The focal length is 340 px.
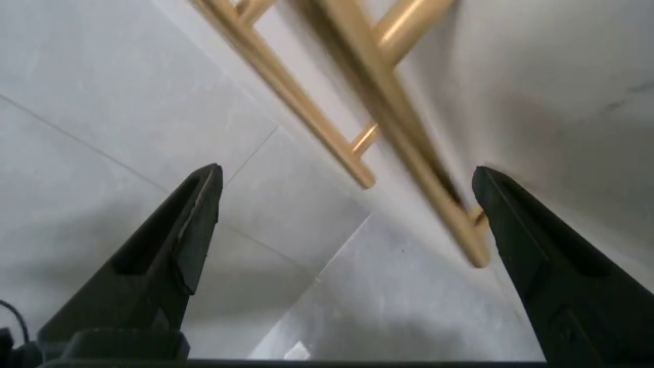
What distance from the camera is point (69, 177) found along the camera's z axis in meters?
0.461

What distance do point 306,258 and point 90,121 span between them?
49.6 cm

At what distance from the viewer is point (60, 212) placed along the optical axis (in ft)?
1.563

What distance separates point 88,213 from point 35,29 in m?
0.251

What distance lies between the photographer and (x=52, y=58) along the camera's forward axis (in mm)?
393

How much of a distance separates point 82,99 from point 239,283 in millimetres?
448

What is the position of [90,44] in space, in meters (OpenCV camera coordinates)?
(-0.289, -0.170, 0.404)

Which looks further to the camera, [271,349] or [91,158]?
[271,349]

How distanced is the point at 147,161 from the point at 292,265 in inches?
15.44

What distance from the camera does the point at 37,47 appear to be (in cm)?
38.3

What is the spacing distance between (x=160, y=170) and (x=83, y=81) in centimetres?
15.6

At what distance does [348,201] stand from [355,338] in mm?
311

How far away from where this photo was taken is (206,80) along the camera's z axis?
489 millimetres

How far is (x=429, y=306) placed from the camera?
707 mm

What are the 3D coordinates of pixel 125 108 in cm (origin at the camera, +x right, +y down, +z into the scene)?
(-27.7, -10.3, 45.5)

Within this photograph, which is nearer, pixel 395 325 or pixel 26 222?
pixel 26 222

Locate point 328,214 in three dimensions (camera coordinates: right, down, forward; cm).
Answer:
(0.2, 6.7, 74.3)

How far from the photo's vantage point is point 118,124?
459 millimetres

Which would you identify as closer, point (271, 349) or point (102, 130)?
point (102, 130)

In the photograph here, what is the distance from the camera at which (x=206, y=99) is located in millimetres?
502

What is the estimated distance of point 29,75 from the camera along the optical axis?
1.280 ft
